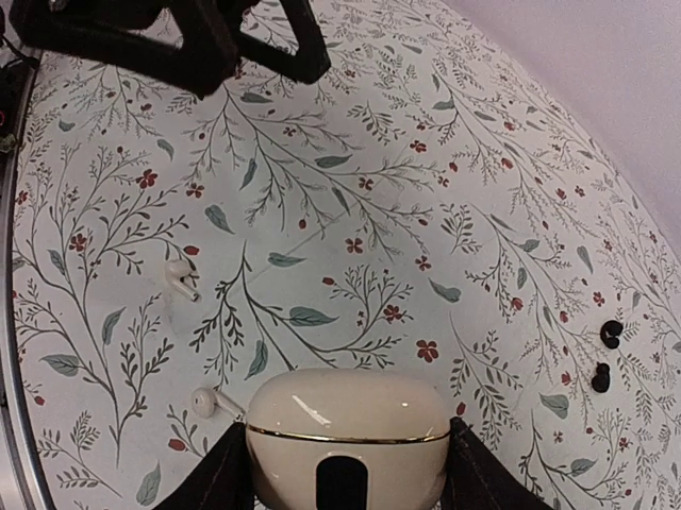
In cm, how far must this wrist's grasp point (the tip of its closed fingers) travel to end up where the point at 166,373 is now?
15.6

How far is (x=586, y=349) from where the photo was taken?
26.3 cm

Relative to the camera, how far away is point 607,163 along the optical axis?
418 millimetres

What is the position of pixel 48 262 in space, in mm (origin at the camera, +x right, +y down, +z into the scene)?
(-223, 8, 214)

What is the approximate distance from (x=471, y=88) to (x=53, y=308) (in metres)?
0.50

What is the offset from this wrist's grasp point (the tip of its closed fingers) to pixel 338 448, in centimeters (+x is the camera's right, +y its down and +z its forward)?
(-0.2, -0.8, -2.0)

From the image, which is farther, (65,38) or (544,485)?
(544,485)

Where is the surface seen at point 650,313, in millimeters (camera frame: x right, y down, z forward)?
(346, 68, 299)

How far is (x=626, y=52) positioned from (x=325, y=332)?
55.4 centimetres

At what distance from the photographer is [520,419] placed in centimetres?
22.5

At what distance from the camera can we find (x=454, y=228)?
0.30 m

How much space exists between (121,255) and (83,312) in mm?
51

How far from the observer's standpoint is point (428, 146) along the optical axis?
341 millimetres

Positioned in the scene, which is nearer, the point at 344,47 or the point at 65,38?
the point at 65,38

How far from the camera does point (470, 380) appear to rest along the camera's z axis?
9.22 inches

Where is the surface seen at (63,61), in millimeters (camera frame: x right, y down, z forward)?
(-363, -250, 329)

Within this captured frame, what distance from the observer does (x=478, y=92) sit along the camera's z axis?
0.42m

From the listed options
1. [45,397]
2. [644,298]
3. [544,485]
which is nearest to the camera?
[45,397]

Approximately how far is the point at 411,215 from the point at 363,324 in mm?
104

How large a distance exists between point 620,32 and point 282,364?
1.973ft

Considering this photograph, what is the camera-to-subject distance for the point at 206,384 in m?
0.20

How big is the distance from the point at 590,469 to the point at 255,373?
0.27 m

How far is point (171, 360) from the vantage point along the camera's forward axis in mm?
205

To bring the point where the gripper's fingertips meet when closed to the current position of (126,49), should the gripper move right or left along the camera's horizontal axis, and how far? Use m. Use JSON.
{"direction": "left", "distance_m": 0.063}

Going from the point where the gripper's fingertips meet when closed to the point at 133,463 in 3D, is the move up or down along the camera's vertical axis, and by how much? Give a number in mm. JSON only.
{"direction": "down", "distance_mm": 75}

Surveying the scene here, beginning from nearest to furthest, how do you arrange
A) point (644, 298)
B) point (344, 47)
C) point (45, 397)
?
point (45, 397) < point (644, 298) < point (344, 47)

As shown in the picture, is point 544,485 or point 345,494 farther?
point 544,485
